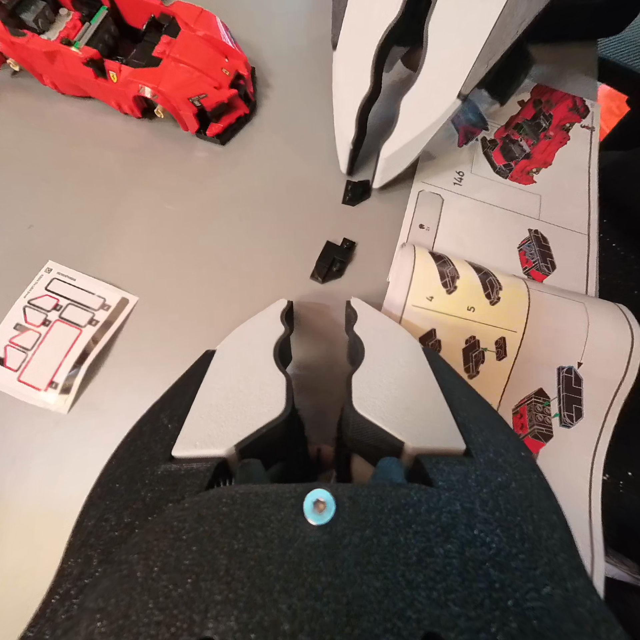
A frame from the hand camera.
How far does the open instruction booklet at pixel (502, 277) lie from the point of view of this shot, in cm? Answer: 14.2 cm
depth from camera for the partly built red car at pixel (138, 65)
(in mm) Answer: 150 mm
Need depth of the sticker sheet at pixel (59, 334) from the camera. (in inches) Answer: 5.4 in
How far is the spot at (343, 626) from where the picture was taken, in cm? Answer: 3.7 cm
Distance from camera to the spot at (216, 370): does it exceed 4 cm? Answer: yes
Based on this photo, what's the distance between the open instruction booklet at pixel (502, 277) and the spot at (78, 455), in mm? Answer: 228 mm
